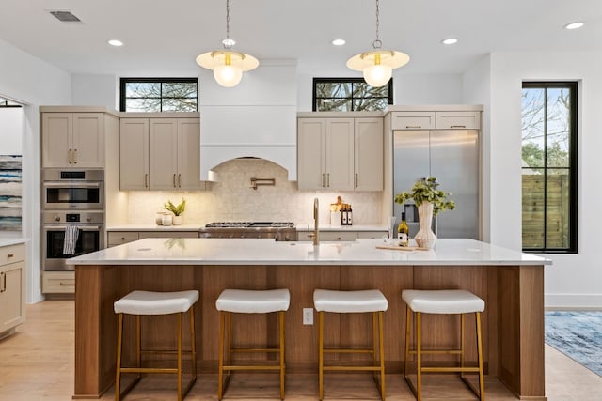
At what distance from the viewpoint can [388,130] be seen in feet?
16.4

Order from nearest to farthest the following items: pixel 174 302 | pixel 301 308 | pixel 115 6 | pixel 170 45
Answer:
1. pixel 174 302
2. pixel 301 308
3. pixel 115 6
4. pixel 170 45

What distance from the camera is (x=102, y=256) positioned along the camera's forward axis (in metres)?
2.62

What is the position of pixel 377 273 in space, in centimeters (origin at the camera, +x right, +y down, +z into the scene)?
(55, 53, 293)

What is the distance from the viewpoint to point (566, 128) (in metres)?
4.94

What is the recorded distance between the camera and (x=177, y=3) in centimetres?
353

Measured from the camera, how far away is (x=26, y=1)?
3479 mm

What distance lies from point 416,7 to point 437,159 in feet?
6.07

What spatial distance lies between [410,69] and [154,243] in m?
3.88

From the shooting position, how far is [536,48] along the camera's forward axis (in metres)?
4.66

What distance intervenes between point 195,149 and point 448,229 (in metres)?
3.32

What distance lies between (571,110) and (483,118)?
1.09 metres

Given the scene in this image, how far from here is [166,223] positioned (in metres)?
5.28

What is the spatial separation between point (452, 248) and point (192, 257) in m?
1.87

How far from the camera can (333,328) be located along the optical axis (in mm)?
2934

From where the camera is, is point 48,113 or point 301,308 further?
point 48,113

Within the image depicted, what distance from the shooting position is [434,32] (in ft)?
13.6

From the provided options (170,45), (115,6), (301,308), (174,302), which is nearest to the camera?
(174,302)

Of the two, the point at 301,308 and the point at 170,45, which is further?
the point at 170,45

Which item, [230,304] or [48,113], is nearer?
[230,304]

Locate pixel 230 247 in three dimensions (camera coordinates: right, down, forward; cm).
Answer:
(-53, 36, 310)

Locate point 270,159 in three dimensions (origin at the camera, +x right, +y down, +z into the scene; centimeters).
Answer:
(-39, -52, 515)

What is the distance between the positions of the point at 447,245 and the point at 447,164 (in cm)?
193
